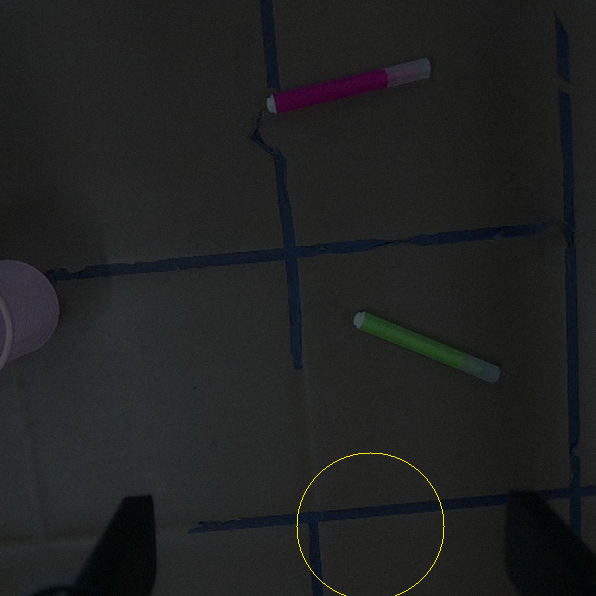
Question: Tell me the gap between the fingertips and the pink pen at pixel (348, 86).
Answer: 38.0 cm

